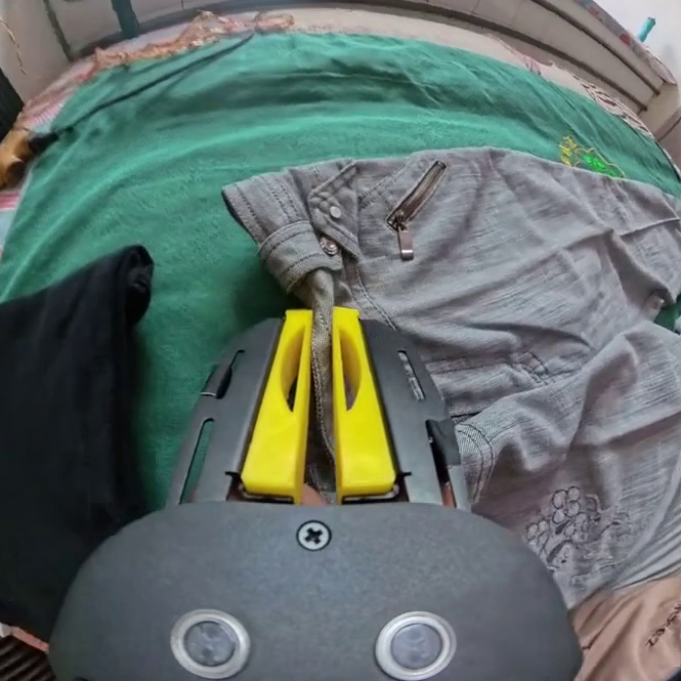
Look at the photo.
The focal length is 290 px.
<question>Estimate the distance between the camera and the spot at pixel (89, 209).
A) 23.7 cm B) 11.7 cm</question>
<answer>A)</answer>
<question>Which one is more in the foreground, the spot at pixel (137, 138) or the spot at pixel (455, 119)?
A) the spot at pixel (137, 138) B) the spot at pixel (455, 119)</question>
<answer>A)</answer>
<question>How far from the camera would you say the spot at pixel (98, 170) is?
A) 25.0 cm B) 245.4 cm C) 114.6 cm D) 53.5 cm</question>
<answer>A)</answer>
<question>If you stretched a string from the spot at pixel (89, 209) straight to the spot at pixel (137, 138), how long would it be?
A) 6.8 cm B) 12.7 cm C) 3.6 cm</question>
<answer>B)</answer>
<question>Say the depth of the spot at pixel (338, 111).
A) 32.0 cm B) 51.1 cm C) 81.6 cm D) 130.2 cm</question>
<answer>A)</answer>
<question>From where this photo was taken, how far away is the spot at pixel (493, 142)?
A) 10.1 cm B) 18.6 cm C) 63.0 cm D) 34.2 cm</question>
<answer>D)</answer>
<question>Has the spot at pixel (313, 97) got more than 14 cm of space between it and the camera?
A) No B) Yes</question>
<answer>B)</answer>
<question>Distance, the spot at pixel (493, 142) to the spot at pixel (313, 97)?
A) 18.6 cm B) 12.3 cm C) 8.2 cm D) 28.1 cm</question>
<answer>D)</answer>
